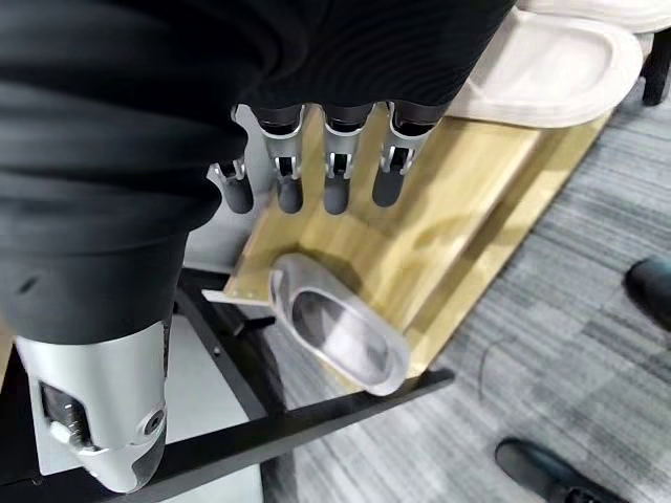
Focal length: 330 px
Measured from the camera, the farther of the spot at pixel (363, 347) and the spot at pixel (581, 169) is the spot at pixel (581, 169).
From where the picture was taken, the spot at pixel (35, 365) is about 6.5 cm away.
The direct distance between the spot at pixel (374, 332) and the spot at pixel (240, 177) works out to 27.2 cm.
The camera's distance to the spot at pixel (240, 177) comes out to 16.6 cm.
